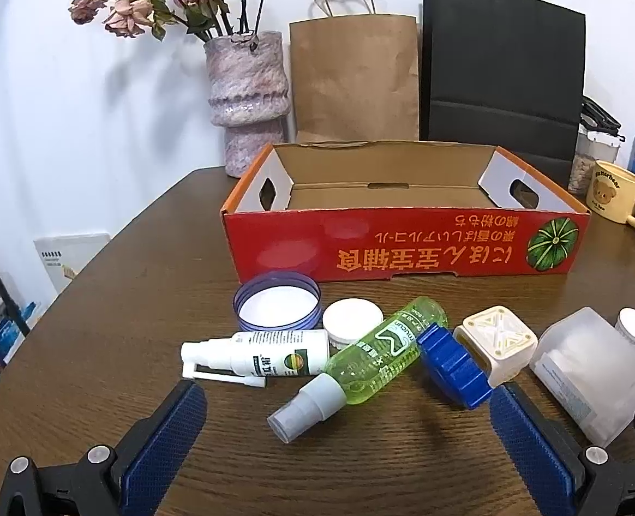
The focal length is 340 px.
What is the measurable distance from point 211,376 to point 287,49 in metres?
0.525

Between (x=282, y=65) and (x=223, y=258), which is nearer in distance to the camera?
(x=223, y=258)

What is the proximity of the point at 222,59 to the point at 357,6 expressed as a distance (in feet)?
0.790

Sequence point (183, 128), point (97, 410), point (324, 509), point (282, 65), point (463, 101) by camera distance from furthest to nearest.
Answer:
point (183, 128), point (282, 65), point (463, 101), point (97, 410), point (324, 509)

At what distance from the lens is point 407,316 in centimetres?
19.8

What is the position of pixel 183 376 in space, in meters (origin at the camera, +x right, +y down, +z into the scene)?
(-0.088, 0.074, 0.195)

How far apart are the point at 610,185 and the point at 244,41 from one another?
57.7 cm

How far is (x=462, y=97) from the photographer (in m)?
0.410

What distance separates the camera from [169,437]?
7.7cm

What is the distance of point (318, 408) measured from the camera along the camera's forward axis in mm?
160

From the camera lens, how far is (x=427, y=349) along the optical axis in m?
0.157

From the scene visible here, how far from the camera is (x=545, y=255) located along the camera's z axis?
0.257 meters

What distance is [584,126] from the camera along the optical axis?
0.375 metres

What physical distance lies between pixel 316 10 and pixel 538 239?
1.637 ft

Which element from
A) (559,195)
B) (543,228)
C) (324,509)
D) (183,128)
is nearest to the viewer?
(324,509)

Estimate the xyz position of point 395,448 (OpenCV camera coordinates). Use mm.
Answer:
(40, 101, 155)

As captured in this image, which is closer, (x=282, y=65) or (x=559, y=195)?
(x=559, y=195)

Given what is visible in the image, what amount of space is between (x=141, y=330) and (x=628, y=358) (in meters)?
0.354

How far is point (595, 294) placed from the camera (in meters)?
0.239

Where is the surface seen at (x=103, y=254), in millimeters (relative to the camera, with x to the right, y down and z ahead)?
(-272, -10, 366)

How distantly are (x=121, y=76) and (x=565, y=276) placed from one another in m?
0.832

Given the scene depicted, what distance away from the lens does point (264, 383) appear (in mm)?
196

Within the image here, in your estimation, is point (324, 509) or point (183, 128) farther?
point (183, 128)
